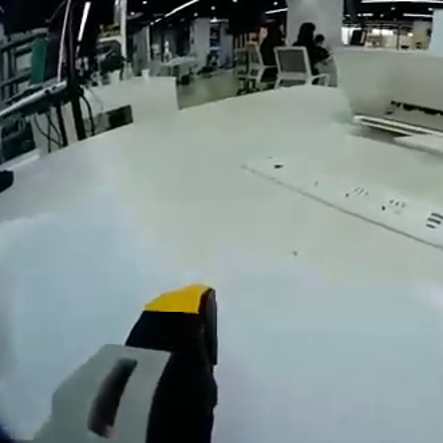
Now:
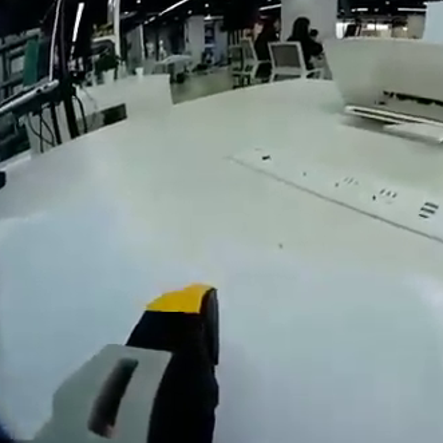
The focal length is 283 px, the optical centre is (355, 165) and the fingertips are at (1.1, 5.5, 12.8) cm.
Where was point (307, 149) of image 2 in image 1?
[317, 158]
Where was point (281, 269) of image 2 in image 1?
[288, 276]
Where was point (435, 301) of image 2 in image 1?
[440, 307]
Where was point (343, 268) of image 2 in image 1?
[355, 274]
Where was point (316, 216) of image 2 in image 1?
[328, 224]
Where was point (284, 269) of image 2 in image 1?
[291, 276]
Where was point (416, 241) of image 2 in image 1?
[423, 250]
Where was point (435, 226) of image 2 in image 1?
[441, 236]
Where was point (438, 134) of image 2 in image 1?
out of view
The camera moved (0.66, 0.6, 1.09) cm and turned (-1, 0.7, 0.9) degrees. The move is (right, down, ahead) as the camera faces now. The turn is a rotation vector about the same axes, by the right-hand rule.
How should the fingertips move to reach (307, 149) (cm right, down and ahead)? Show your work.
Same point in image 1: (317, 158)
Lens distortion: small
With the camera's turn undone = (317, 158) rotated by (1, -0.7, -0.9) degrees = (313, 154)
Parallax in x = 313 - 307 = 6 px, too small to triangulate
Depth ~ 36.4 cm
Right of the camera ~ -6.3 cm
Down from the camera ~ -2.2 cm
Offset = (right, down, depth) - fingertips = (-6.3, -2.2, 36.4) - (1.1, 5.5, 12.8) = (-7.4, -7.7, 23.6) cm
Between the fingers? no
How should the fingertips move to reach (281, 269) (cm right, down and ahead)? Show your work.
Same point in image 1: (288, 276)
Lens distortion: too large to triangulate
Depth ~ 17.3 cm
Right of the camera ~ -4.8 cm
Down from the camera ~ 6.8 cm
Offset = (right, down, depth) - fingertips = (-4.8, 6.8, 17.3) - (1.1, 5.5, 12.8) = (-5.9, 1.3, 4.5) cm
Between the fingers? no
